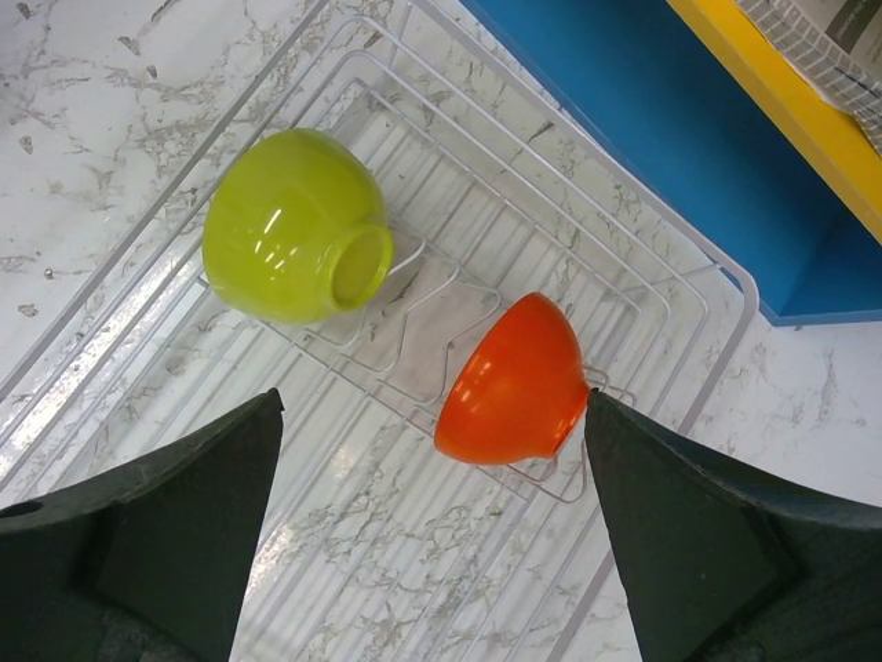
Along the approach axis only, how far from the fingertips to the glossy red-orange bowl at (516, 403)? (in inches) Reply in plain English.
Depth-wise, along the approach, the glossy red-orange bowl at (516, 403) lies in front of the fingers by 2.9 in.
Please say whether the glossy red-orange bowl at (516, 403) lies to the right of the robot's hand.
Yes.
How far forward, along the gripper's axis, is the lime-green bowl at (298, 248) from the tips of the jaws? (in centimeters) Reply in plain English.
Moving straight along its axis, the tool tip reaches the level of the lime-green bowl at (298, 248) after 12.0 cm.
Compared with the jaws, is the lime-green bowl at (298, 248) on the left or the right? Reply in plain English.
The side of the gripper that the lime-green bowl at (298, 248) is on is the left.
